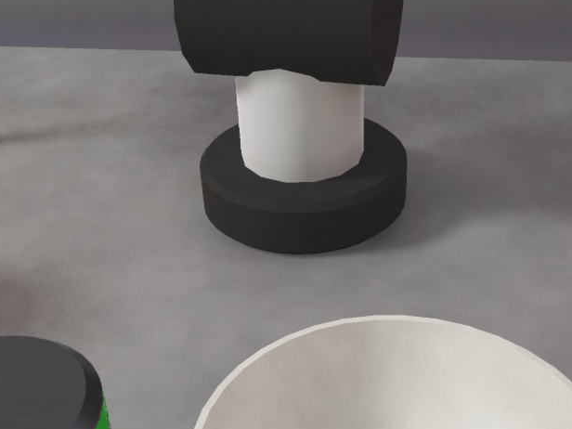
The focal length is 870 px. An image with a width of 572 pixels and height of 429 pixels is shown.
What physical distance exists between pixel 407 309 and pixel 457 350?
0.304 ft

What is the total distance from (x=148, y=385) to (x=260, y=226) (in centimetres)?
12.1

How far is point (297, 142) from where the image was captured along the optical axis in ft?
1.618

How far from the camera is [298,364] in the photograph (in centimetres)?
36.8

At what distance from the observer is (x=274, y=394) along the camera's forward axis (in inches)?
14.23

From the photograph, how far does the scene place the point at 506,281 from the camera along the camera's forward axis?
0.476 m

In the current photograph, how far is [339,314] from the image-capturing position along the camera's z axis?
45.9cm

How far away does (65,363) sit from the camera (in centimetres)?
25.3

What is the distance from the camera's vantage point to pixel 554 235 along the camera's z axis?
511mm

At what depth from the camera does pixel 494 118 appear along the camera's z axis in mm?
640

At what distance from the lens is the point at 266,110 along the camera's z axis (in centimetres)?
48.8

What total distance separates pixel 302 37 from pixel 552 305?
190mm

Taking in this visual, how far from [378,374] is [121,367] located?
5.27 inches

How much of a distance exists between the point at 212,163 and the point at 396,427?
0.721 ft

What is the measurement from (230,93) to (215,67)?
0.720 ft

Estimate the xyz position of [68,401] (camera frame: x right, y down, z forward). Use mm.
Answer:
(-61, 52, 240)

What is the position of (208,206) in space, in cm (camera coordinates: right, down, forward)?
(-4.7, -0.5, 52.8)

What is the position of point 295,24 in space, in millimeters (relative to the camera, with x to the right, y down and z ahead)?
(5, -96, 441)
